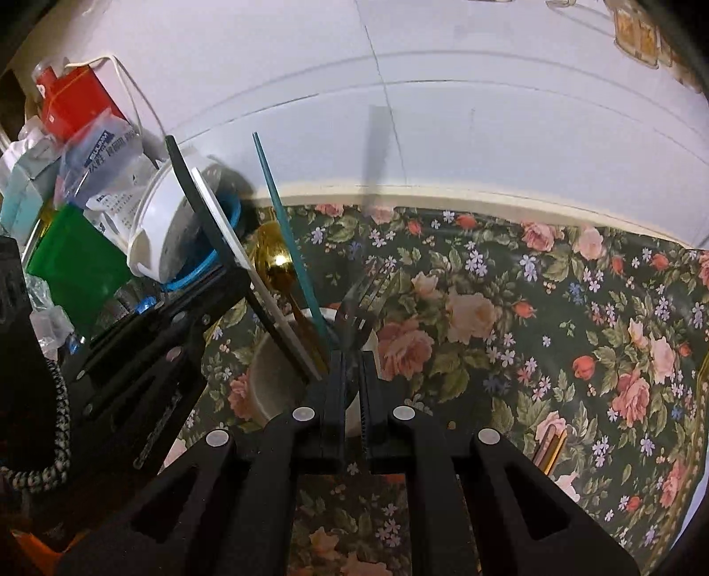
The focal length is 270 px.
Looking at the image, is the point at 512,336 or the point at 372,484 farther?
the point at 512,336

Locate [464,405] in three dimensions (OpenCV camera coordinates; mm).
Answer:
(101, 97, 206)

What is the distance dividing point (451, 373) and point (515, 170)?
21.2cm

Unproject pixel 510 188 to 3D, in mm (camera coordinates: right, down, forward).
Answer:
(177, -113, 242)

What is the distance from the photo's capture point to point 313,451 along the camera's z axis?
2.64 inches

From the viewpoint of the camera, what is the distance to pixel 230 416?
26.2 cm

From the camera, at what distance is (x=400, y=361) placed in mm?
244

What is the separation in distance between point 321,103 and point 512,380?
32.3cm

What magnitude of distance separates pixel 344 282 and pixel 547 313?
0.221 m

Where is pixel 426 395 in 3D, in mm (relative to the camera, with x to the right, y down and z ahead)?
(70, 89, 221)

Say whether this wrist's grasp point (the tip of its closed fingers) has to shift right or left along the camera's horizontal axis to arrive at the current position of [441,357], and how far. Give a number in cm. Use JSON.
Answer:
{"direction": "right", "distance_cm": 8.5}

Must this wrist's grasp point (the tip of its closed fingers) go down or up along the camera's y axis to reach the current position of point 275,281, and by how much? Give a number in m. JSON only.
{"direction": "up", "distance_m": 0.045}

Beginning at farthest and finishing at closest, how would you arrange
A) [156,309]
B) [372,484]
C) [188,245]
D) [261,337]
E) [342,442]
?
[188,245], [261,337], [372,484], [156,309], [342,442]

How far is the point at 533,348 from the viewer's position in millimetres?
207

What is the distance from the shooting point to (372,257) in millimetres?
312

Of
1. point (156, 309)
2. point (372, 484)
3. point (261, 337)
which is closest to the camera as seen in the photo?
point (156, 309)

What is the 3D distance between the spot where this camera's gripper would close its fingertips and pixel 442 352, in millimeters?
138

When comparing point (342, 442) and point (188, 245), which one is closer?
point (342, 442)

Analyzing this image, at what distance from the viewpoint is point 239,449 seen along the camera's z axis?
6.5 cm

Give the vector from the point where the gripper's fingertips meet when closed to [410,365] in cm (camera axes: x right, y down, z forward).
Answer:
(5.7, 2.9, 11.0)

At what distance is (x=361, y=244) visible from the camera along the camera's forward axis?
32.6cm

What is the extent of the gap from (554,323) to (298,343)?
0.237 metres

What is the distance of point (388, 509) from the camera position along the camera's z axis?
0.177 meters

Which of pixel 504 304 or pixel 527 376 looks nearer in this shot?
pixel 527 376

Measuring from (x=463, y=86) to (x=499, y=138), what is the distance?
6.3cm

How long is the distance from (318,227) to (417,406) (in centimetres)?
25.8

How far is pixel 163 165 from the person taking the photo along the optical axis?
0.778 feet
